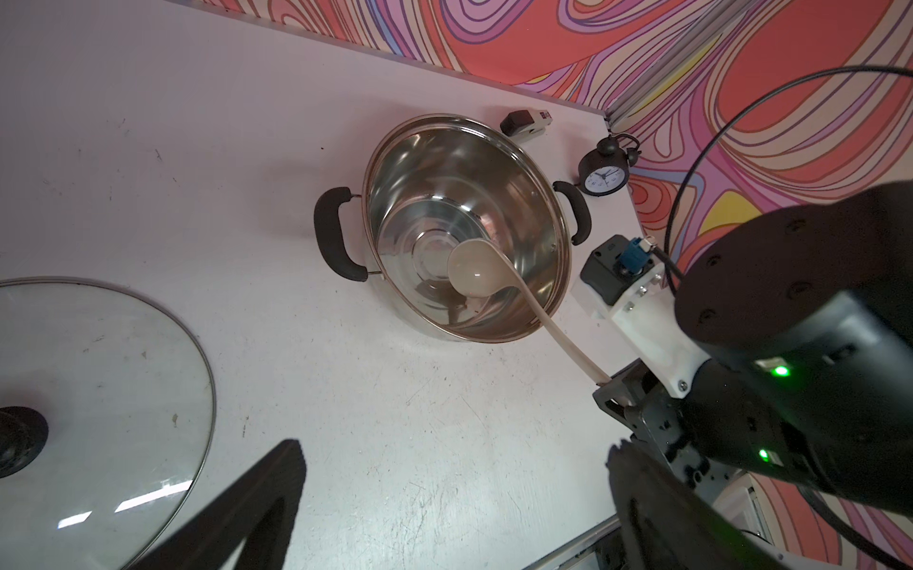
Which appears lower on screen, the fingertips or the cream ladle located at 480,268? the fingertips
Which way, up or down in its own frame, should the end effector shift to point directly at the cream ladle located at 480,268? down
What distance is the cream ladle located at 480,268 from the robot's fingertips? approximately 31.7cm
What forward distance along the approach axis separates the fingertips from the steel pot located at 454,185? approximately 39.6cm
